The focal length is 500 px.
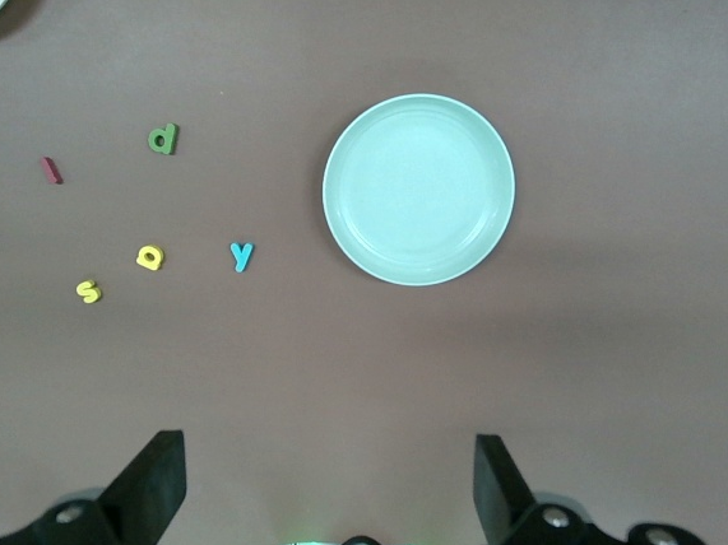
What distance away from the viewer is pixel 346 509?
658 millimetres

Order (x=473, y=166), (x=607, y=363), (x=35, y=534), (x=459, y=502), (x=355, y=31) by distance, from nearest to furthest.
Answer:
(x=35, y=534), (x=355, y=31), (x=473, y=166), (x=607, y=363), (x=459, y=502)

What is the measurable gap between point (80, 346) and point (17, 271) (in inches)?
4.33

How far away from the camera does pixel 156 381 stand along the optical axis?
600 mm

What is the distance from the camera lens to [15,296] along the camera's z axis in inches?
22.29

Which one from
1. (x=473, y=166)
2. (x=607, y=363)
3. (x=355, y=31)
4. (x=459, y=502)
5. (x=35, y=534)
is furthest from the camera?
(x=459, y=502)

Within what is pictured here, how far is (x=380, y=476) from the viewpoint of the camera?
64.3 cm

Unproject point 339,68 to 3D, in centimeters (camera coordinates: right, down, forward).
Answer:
(-2.5, -20.9, 49.9)

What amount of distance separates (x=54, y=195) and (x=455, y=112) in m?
0.438

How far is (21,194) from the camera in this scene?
20.95 inches

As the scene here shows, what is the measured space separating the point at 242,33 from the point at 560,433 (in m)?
0.595

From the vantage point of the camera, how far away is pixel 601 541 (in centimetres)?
10.4

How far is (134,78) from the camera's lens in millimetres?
499

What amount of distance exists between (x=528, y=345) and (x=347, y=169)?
0.980 feet

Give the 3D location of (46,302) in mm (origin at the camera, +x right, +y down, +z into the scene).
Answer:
(-368, 35, 569)

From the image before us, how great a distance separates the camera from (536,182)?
21.00 inches

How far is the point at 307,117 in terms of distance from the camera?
0.512 meters

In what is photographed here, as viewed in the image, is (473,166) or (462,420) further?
(462,420)

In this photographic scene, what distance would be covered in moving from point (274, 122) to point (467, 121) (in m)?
0.199

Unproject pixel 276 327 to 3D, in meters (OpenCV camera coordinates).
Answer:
(-0.103, 0.065, 0.581)

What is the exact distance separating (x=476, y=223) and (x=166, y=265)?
349 millimetres

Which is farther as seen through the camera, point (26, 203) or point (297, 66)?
point (26, 203)

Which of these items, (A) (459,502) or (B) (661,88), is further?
(A) (459,502)
